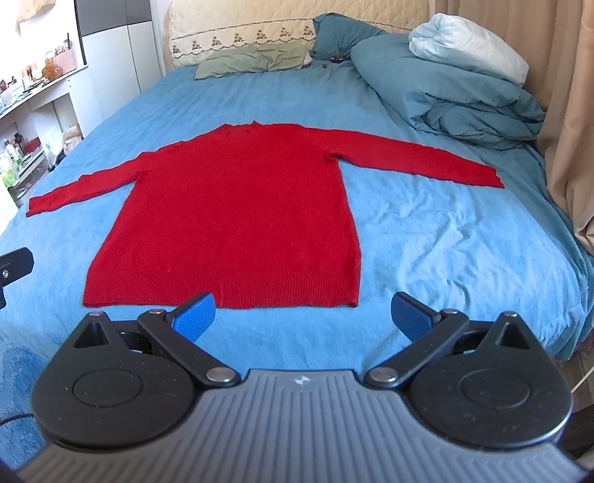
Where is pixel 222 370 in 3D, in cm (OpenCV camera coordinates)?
(-2.0, 3.4, 6.0)

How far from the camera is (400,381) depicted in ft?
0.18

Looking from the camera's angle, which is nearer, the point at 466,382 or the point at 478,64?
the point at 466,382

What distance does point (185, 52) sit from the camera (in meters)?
1.46

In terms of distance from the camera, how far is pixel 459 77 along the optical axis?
594mm

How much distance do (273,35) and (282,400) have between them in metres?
1.93

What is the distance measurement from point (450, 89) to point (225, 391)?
0.83 m

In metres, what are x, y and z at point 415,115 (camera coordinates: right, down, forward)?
(0.323, -0.339, 0.693)

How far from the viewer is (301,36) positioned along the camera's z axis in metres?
1.46

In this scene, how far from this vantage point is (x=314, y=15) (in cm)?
137.0

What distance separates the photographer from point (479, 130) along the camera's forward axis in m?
0.61

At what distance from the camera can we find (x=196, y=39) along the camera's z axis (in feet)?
4.63

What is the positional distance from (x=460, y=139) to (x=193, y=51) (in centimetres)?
173.1

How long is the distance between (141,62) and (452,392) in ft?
6.56

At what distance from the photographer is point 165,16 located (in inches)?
51.07

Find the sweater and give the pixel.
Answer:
(238, 208)

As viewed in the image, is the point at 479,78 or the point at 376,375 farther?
the point at 479,78

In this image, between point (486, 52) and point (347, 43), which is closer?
point (486, 52)
